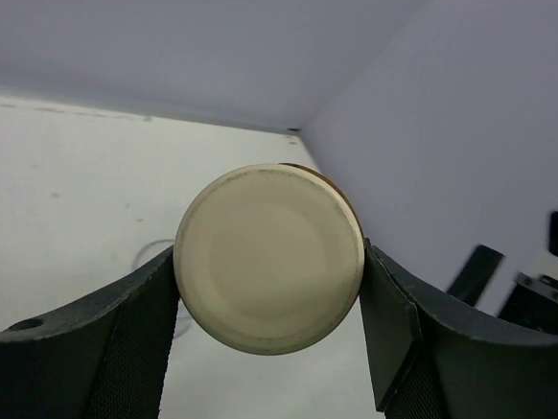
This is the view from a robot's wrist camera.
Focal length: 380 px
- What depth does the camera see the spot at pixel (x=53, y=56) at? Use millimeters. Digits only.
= 524
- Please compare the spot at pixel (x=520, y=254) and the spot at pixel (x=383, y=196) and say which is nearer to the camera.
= spot at pixel (x=520, y=254)
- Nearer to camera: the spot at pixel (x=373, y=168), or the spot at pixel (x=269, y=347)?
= spot at pixel (x=269, y=347)
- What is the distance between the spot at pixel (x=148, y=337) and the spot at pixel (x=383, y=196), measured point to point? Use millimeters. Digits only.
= 873
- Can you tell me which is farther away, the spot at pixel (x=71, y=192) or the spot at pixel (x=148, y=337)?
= spot at pixel (x=71, y=192)
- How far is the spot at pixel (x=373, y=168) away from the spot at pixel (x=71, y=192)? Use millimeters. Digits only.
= 679
